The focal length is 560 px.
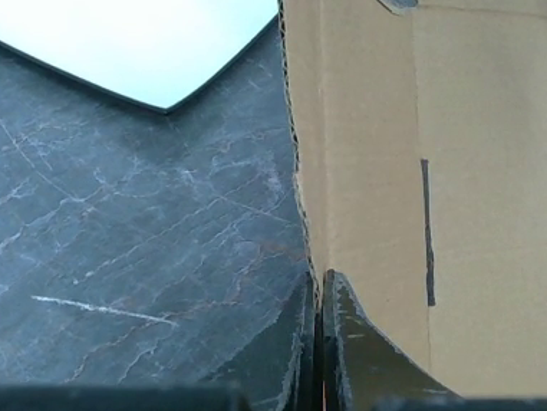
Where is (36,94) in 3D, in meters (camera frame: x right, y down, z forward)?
(-0.138, -0.065, 0.343)

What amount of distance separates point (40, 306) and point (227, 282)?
8.6 cm

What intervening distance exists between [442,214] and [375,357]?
143 millimetres

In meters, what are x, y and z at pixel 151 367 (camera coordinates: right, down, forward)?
(-0.054, 0.073, 0.257)

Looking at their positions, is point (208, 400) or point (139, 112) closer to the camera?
point (208, 400)

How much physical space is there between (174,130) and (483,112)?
0.598ft

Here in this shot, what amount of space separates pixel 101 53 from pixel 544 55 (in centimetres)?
24.7

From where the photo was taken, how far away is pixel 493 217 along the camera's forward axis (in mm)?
229

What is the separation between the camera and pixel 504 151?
0.233 m

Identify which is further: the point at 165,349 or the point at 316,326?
the point at 165,349

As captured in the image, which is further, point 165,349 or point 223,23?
point 223,23

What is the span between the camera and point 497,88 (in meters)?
0.232

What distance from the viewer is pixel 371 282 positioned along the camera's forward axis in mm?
195

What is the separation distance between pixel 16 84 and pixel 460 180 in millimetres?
264

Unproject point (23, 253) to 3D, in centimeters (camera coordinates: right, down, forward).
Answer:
(-12.0, 2.3, 28.4)

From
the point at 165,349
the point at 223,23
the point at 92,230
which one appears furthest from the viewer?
the point at 223,23

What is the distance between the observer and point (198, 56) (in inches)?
13.93

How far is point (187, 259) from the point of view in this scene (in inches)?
11.45

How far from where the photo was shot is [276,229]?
306 millimetres

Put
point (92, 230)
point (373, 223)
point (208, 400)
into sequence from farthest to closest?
point (92, 230) > point (373, 223) > point (208, 400)

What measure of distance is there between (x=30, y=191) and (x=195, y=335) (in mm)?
118

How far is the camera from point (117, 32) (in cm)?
36.0

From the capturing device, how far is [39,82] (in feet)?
1.145
